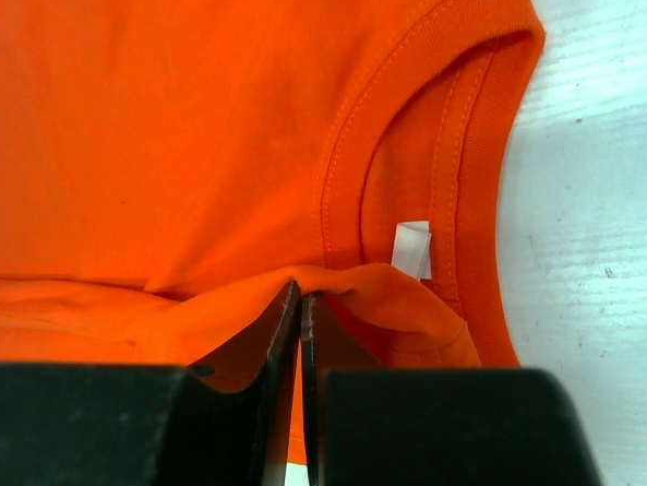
Q1. Which sits in front relative to the camera, point <283, 210> or point <201, 291>?
A1. point <283, 210>

Q2. Which sits in front relative to the camera, point <131, 104> or point <568, 208>?
A2. point <568, 208>

Q3. Which sits in front relative to the camera, point <13, 180> or point <464, 323>?
A3. point <464, 323>

Q4. what depth is point <44, 256> at
[centimetres]
A4. 29.9cm

Q5. how far apart point <464, 323> and point <201, 291>
[centimetres]
A5. 14.8cm

